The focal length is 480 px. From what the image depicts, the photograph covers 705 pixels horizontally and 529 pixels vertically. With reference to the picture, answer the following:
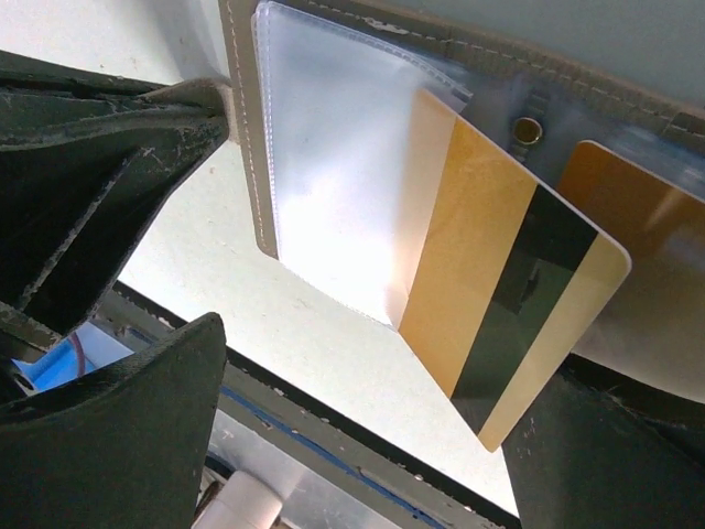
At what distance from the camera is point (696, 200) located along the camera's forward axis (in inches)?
3.33

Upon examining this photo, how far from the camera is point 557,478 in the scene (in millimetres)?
94

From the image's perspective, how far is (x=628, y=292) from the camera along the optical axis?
0.344ft

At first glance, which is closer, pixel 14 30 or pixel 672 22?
pixel 672 22

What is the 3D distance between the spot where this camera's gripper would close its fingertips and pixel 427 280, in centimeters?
3.3

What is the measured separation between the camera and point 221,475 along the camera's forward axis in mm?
634

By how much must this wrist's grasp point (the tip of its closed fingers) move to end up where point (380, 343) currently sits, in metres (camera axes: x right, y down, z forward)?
(0.012, 0.015, 0.050)

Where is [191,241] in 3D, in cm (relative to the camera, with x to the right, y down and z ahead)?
(-7.9, -1.1, 23.1)

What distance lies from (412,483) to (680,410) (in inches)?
9.77

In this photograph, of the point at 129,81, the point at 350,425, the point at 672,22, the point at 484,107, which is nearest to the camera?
the point at 672,22

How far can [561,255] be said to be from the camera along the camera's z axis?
84mm

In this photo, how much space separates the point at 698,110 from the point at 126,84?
129 mm

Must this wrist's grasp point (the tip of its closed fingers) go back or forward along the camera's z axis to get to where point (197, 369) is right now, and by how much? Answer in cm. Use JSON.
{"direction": "back", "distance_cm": 2.7}

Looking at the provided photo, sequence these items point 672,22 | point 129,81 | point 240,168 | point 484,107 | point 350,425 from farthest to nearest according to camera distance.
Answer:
point 350,425 > point 240,168 > point 129,81 > point 484,107 > point 672,22

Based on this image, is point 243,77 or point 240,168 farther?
point 240,168

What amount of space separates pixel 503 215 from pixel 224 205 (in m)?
0.13

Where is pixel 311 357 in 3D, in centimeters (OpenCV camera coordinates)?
(-2.2, 4.9, 24.9)

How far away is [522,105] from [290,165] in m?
0.07

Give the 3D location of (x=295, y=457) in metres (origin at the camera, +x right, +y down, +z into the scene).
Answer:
(-0.047, 0.161, 0.394)

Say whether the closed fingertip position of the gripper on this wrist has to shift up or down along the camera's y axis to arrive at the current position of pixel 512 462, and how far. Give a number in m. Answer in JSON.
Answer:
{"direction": "down", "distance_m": 0.033}

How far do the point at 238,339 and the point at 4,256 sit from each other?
0.19m

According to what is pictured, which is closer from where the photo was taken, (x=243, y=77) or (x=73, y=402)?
(x=73, y=402)

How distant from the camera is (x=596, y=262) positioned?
0.255 ft

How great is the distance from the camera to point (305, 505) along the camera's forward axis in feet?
1.75

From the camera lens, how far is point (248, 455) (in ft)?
1.67

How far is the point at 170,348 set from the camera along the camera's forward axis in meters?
0.11
